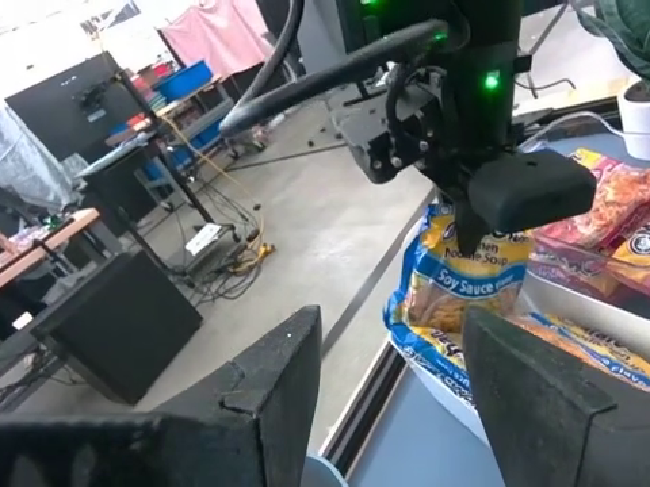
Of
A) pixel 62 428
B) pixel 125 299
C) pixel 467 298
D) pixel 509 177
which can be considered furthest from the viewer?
pixel 125 299

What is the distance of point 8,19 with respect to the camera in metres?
4.33

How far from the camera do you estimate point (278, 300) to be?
2.43 m

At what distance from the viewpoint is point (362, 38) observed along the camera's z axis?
0.21m

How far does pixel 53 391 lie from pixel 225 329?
1159 mm

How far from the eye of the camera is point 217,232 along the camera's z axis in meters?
3.35

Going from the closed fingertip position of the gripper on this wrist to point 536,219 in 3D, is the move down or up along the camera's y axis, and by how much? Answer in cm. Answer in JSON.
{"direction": "up", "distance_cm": 3.3}

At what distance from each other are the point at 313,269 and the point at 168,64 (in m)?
3.71

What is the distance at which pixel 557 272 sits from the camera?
1.332 feet

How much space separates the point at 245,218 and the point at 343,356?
199.2 cm

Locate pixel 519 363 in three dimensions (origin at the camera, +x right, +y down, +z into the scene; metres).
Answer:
(0.034, 0.021, 0.075)

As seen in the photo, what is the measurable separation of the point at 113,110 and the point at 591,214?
3.06 meters

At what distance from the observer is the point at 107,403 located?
232.8 cm

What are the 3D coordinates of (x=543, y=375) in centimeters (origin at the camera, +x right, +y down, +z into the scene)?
(3.5, 2.1, 6.7)

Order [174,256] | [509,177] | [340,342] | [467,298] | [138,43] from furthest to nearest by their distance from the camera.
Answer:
[138,43] → [174,256] → [340,342] → [467,298] → [509,177]

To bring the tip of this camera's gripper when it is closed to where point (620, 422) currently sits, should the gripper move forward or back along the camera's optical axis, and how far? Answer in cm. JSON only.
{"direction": "back", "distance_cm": 5.6}

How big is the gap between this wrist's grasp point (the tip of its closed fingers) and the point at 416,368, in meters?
0.23

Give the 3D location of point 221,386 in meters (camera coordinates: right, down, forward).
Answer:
(-0.016, 0.022, 0.067)

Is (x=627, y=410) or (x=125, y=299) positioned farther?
(x=125, y=299)

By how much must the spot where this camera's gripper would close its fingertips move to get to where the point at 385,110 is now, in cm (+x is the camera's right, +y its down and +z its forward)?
(1.8, -9.8, 14.8)

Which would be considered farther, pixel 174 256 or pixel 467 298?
pixel 174 256

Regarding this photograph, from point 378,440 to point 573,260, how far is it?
24.1 centimetres

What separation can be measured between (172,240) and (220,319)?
57.55 inches

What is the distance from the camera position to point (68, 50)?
15.322 feet

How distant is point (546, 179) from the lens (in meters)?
0.22

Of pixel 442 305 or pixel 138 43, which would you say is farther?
pixel 138 43

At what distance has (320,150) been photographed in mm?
4198
